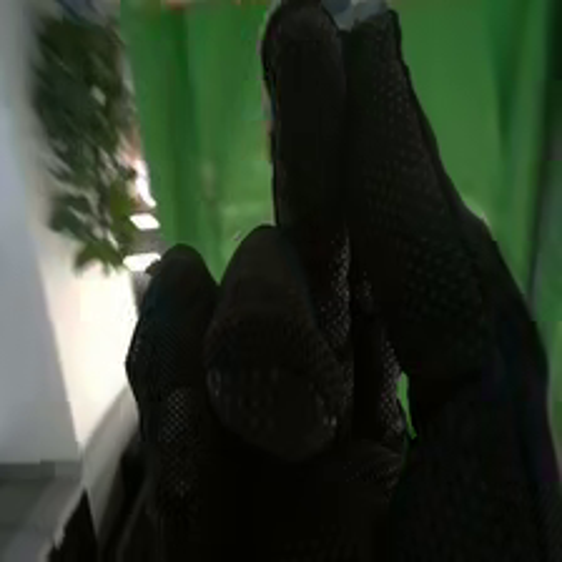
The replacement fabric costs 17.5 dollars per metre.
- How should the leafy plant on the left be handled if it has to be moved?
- Gently, without crushing the leaves
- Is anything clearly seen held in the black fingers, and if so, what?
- Nothing clearly visible
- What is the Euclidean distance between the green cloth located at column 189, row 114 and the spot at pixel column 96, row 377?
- About 236 cm
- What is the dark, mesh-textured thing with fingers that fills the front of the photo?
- A black robotic or gloved hand
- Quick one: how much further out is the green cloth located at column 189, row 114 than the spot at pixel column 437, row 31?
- About 22 cm
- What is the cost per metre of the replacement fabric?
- 17.5 dollars
